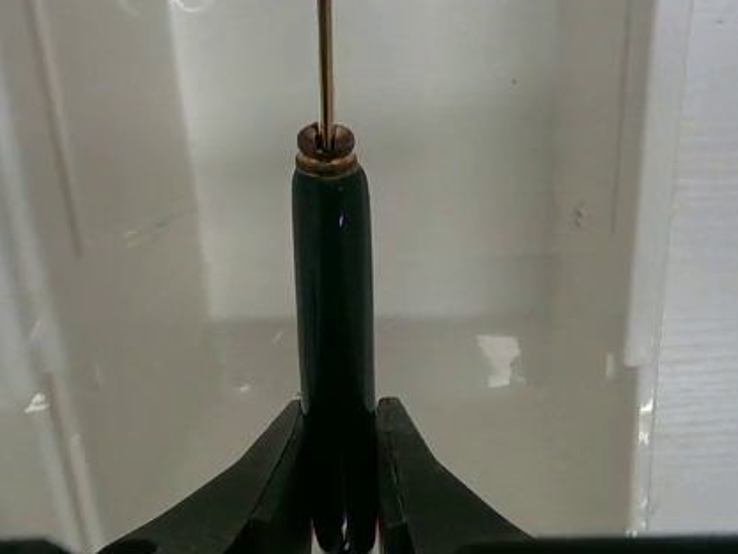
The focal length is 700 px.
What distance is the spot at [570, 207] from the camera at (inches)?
8.5 inches
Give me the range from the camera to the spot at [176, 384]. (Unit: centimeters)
22.8 centimeters
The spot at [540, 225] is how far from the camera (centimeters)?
23.4 centimeters
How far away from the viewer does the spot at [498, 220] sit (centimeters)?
23.5 centimeters
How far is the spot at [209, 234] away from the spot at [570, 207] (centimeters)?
12.2 centimeters
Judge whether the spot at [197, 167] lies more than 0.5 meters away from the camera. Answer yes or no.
No
